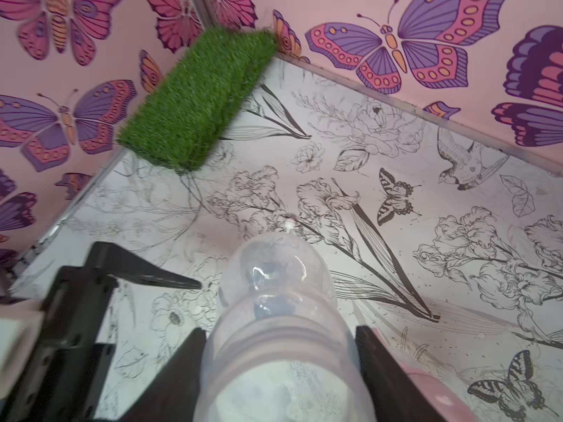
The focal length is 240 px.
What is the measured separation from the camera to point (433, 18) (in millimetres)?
337

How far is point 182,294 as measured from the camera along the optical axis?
408 mm

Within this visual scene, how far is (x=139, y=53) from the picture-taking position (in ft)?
1.75

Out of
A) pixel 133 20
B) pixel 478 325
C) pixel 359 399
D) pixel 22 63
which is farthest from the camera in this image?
pixel 133 20

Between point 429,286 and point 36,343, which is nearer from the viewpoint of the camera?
point 36,343

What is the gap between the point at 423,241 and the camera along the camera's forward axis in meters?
0.37

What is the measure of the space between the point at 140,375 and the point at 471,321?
49.7 centimetres

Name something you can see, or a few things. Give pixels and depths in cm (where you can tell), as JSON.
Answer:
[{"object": "bench", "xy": [423, 204], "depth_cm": 38.5}, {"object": "clear bottle", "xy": [273, 288]}]

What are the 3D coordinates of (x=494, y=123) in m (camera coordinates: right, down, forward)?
(0.359, -0.138, 0.399)

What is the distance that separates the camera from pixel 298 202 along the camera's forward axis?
0.42 meters

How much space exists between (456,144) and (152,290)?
577mm

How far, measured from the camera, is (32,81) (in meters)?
0.42

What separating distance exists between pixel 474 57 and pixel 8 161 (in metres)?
0.82

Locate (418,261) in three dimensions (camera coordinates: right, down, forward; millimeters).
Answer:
(207, 71, 361)

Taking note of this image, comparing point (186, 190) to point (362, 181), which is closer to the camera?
point (362, 181)

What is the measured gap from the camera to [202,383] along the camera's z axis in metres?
0.07

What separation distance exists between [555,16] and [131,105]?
2.451ft

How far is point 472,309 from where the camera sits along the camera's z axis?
33.1cm
